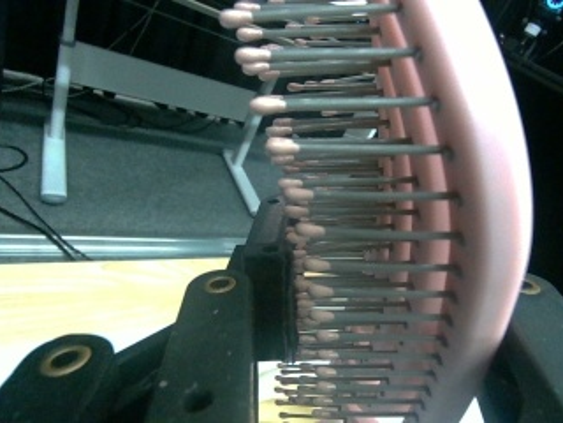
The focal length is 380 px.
the surface at (x=410, y=87) depth (from camera) (cm): 6
the surface at (x=456, y=60) camera depth (cm): 5
distance between the surface at (x=324, y=332) and the surface at (x=539, y=178) (cm): 123
